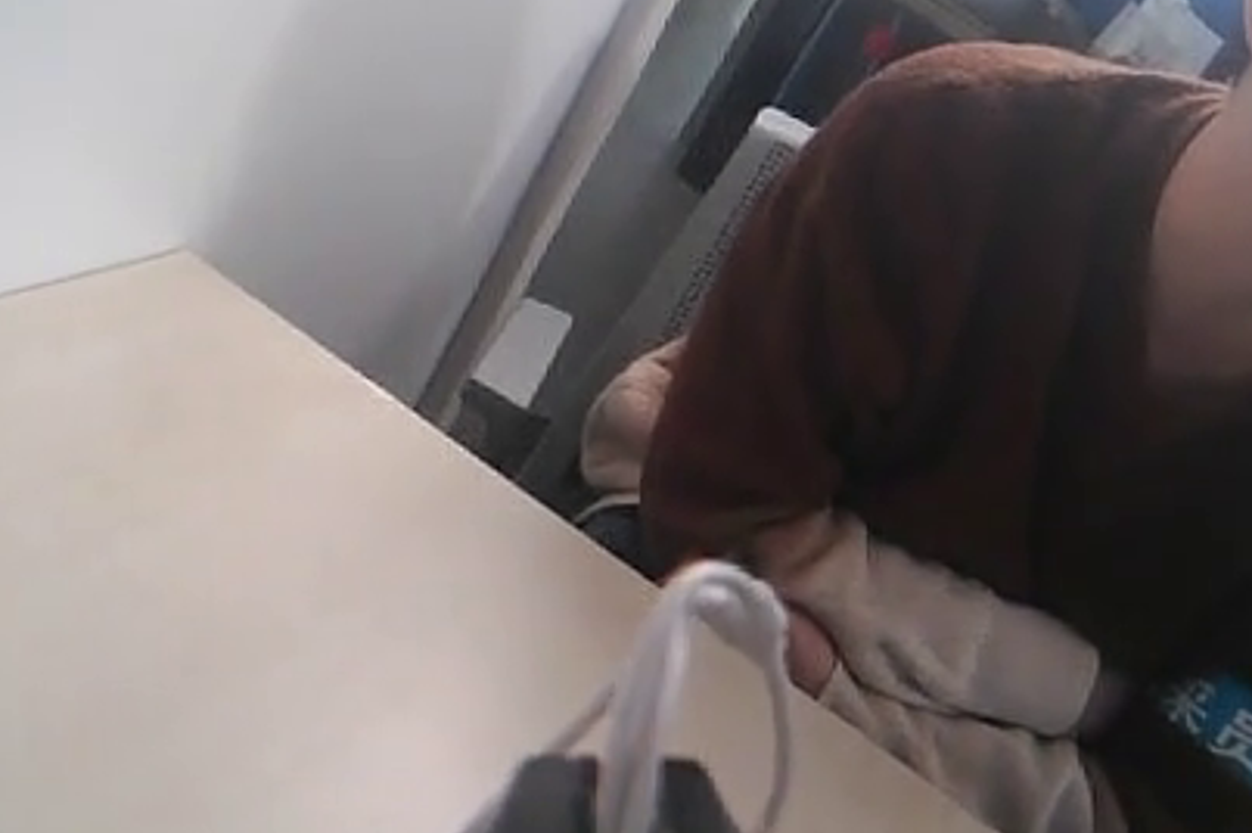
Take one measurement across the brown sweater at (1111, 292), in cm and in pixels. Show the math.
Physical size ~ 28.6 cm
Edges: (1025, 603), (1171, 82)
Size in pixels = sqrt((1171 - 1025)**2 + (603 - 82)**2) = 541 px
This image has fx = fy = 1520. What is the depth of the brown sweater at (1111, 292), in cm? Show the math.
Depth = focal length * physical size / size in pixels = 1520 * 28.6 / 541 = 80.4 cm
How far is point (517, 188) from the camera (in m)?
1.340
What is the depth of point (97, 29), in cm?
72.0
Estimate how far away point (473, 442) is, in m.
1.082
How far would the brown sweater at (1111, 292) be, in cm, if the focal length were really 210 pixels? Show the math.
Depth = focal length * physical size / size in pixels = 210 * 28.6 / 541 = 11.1 cm
